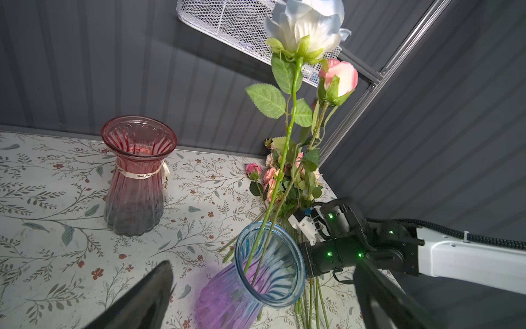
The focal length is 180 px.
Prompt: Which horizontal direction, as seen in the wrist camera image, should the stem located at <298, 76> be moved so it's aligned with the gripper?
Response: Left

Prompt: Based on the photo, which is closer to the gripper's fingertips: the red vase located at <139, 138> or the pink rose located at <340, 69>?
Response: The pink rose

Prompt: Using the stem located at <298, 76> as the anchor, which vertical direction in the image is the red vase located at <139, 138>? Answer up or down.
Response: Down

